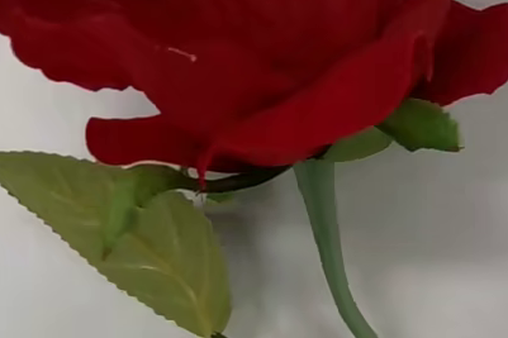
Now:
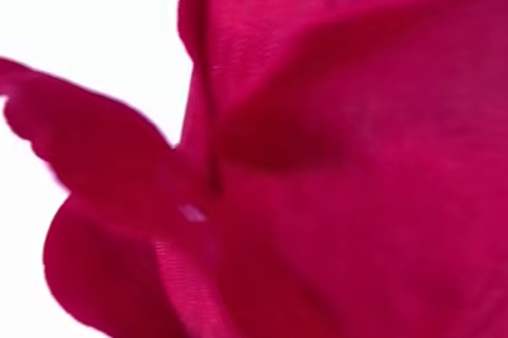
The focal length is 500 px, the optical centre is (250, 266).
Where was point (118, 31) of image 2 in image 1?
out of view
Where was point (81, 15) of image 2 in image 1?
out of view
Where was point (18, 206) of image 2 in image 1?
out of view
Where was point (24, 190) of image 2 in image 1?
out of view
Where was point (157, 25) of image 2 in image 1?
out of view
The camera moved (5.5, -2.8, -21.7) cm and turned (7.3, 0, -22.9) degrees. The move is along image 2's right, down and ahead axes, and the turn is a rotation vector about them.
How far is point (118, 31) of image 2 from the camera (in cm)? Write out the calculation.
Match in image 1: out of view, so can't triangulate
Depth by eye ≈ 38.1 cm
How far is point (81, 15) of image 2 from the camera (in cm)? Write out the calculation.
Match in image 1: out of view, so can't triangulate
Depth by eye ≈ 39.5 cm
